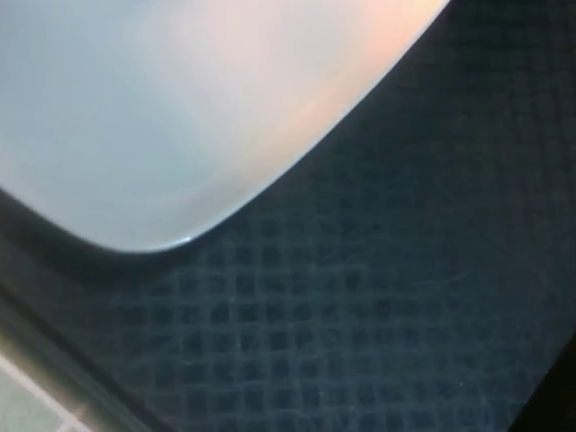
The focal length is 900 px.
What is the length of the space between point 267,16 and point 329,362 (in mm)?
136

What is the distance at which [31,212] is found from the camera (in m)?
0.318

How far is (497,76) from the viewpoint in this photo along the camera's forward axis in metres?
0.381

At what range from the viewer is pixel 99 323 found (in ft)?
1.023

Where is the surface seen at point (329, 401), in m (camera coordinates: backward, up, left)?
(-0.324, -0.067, -0.015)

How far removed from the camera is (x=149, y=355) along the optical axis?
0.313 m

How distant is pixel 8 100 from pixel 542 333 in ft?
0.711

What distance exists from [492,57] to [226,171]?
134 millimetres

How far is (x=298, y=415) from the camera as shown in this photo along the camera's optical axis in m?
0.319

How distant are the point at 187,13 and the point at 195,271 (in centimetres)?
9.9

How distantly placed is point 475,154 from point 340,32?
2.88 inches

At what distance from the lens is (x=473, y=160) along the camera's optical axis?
36.7 cm

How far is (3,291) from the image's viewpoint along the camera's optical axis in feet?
1.008

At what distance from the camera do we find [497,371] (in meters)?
0.343

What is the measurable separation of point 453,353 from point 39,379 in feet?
0.495

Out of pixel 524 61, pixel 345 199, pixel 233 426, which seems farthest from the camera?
pixel 524 61

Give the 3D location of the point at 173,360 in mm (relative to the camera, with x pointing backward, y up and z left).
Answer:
(-314, -50, 40)

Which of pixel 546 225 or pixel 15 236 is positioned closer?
pixel 15 236

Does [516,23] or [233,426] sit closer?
[233,426]

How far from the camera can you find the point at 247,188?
31.6 cm

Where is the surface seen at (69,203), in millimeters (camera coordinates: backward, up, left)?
(-301, 4, 71)

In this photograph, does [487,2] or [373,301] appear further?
[487,2]

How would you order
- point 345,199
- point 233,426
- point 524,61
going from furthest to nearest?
point 524,61 > point 345,199 > point 233,426
